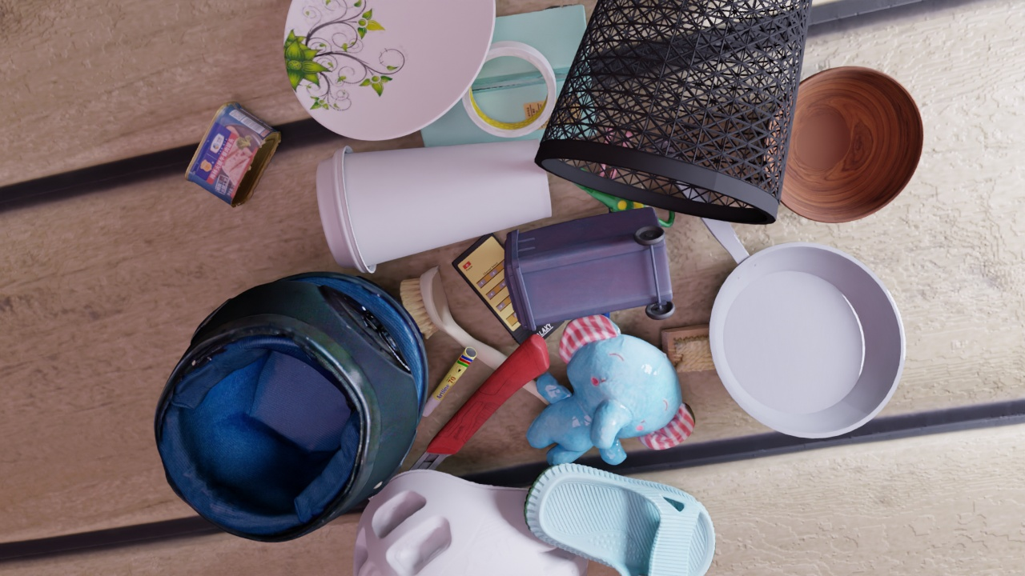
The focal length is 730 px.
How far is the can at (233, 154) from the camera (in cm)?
79.5
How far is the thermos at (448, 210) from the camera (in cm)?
75.7
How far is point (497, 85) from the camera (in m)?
0.73
